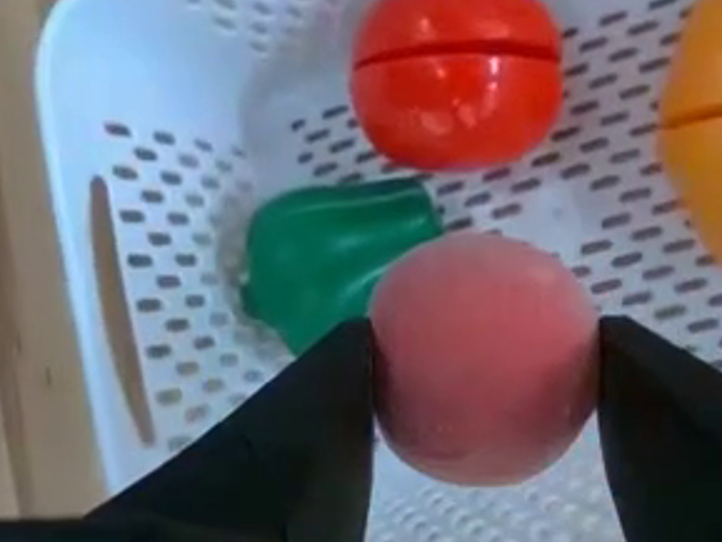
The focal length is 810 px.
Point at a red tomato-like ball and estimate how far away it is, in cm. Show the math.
Position in the image: (455, 68)
Edges: (347, 80), (559, 66)
Size in the image = sqrt((559 - 347)^2 + (80 - 66)^2) = 212 px
True size: about 5.2 cm
Depth = focal length * true size / size in the image = 810 * 5.2 / 212 = 19.9 cm
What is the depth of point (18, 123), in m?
0.289
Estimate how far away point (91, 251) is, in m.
0.181
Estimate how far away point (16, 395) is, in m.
0.281
